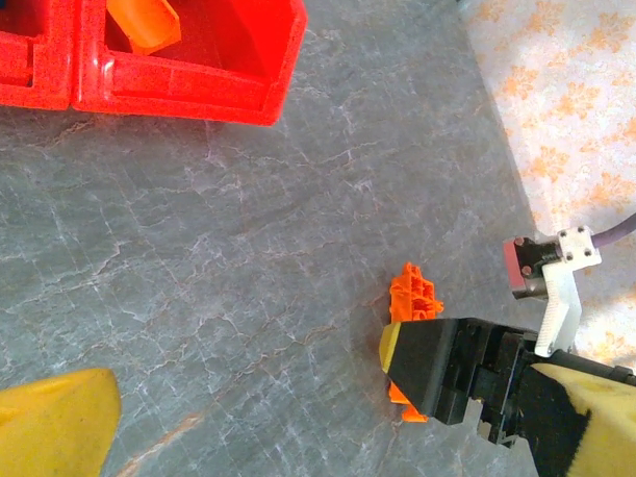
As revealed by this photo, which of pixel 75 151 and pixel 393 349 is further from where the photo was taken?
pixel 393 349

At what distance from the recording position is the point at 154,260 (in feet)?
0.713

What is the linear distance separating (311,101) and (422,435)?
0.925 feet

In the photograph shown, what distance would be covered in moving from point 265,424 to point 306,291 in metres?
0.088

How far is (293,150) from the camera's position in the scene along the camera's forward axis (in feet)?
1.020

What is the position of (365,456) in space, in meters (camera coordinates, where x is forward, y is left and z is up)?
(0.275, -0.032, -0.146)

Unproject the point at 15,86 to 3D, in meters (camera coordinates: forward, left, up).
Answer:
(0.164, 0.124, 0.062)

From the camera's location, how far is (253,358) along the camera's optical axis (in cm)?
24.0

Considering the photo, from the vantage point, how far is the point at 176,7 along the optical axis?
0.895 feet

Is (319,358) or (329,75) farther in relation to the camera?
(329,75)

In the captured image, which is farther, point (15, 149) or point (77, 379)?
point (15, 149)

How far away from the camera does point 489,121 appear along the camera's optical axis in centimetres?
60.2

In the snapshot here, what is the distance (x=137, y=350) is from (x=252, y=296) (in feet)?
0.242

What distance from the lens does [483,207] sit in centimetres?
50.2

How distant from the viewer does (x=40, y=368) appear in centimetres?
17.2

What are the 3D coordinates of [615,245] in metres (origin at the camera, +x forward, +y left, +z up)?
(0.558, -0.405, -0.009)

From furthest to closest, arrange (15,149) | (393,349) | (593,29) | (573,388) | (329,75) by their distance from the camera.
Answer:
(593,29) > (329,75) > (393,349) > (15,149) > (573,388)

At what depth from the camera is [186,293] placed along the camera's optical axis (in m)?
0.224

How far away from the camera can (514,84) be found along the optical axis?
2.149 feet

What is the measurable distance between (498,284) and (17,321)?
0.448 meters

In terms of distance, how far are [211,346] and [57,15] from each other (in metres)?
0.169

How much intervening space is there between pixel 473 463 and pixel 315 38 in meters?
0.399

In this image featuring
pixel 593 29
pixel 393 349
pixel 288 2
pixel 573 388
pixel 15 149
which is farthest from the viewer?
pixel 593 29
